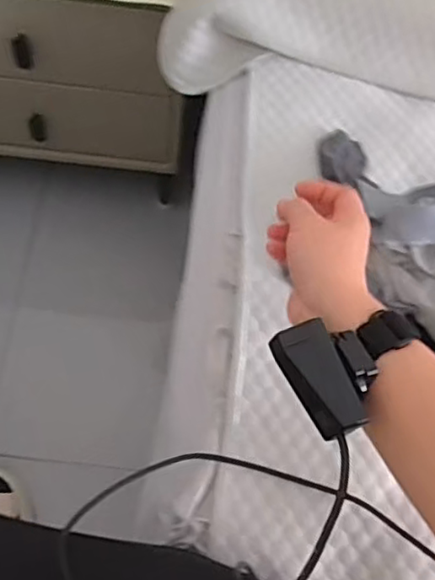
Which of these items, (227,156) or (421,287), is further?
(227,156)

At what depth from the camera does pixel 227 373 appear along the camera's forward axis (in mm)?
574

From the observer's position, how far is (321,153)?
2.248 ft

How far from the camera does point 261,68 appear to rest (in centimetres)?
74.9

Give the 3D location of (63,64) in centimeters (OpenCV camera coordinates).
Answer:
(-22.6, -33.0, 93.0)

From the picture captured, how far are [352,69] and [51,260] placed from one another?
2.230ft

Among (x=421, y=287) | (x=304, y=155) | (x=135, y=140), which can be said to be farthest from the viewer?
(x=135, y=140)

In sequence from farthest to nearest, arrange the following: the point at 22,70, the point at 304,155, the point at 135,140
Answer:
1. the point at 135,140
2. the point at 22,70
3. the point at 304,155

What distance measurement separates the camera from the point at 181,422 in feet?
1.92

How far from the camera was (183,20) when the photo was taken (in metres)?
0.74

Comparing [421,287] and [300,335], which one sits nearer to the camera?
[300,335]

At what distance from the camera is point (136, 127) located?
1.08m

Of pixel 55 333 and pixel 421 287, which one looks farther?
pixel 55 333

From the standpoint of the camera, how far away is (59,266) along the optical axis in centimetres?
120.0

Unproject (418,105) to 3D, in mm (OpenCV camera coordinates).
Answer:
(235, -215, 757)

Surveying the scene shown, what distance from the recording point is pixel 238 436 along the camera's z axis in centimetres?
55.3

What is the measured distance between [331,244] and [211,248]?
23.1cm

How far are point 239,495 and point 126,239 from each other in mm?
776

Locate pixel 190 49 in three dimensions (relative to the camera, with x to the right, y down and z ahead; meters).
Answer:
(-0.032, -0.284, 0.756)

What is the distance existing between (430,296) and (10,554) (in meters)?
0.42

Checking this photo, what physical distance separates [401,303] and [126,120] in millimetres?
655

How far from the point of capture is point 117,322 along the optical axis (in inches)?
47.41

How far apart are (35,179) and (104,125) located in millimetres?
246
